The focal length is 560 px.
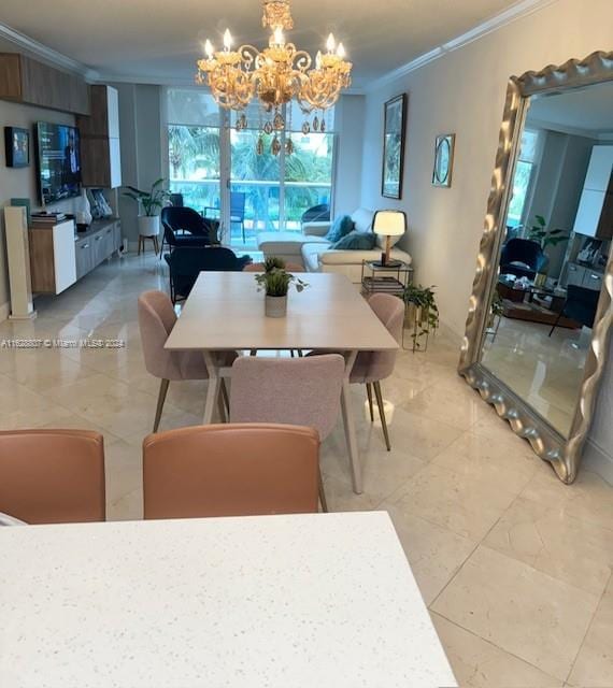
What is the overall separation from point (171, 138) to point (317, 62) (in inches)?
243

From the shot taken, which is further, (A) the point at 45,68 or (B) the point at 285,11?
(A) the point at 45,68

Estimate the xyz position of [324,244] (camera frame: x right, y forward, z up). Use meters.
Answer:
(0.23, 7.19, 1.27)

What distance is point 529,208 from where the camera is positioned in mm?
3457

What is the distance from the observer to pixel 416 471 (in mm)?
2873

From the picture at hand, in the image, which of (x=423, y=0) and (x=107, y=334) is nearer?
(x=423, y=0)

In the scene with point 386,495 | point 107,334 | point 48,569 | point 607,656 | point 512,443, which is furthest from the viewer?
point 107,334

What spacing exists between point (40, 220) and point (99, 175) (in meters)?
2.34

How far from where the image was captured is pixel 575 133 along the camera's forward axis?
309 centimetres

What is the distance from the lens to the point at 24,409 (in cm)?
338

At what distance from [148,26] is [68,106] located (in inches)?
82.8

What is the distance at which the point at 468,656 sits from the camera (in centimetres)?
181

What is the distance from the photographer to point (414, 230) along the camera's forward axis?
20.0 ft

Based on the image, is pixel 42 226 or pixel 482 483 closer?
pixel 482 483

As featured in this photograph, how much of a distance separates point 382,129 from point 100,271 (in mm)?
4198

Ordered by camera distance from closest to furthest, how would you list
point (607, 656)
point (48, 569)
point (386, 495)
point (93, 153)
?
1. point (48, 569)
2. point (607, 656)
3. point (386, 495)
4. point (93, 153)

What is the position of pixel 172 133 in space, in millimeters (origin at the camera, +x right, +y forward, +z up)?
(-2077, 8750, 3261)

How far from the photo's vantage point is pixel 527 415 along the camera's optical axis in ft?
10.6

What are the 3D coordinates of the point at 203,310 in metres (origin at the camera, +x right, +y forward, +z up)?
(-0.54, 2.94, 0.18)

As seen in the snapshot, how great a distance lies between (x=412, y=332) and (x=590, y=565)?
298 cm

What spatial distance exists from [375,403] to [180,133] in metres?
6.74

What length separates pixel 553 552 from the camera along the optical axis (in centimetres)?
231

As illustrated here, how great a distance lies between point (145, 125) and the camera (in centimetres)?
856
